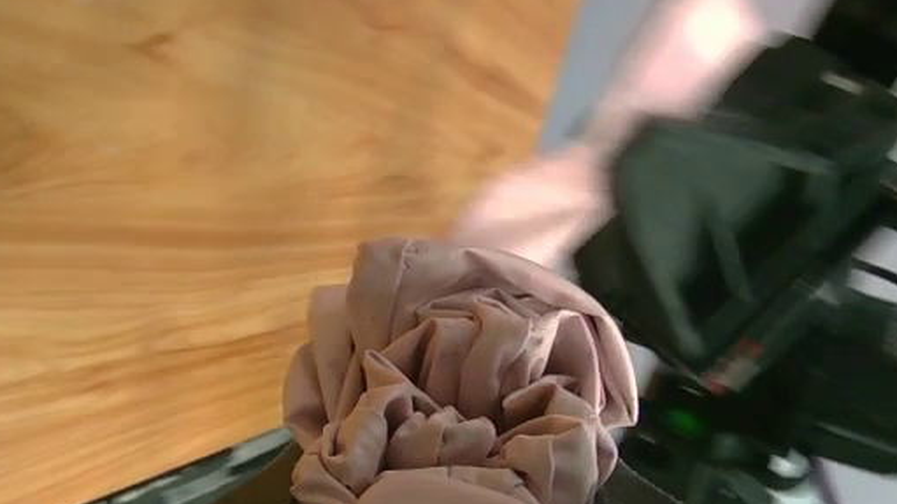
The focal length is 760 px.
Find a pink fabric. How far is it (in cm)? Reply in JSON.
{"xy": [462, 378], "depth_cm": 10.9}
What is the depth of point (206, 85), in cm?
31.2
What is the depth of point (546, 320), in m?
0.113
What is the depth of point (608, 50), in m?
0.763
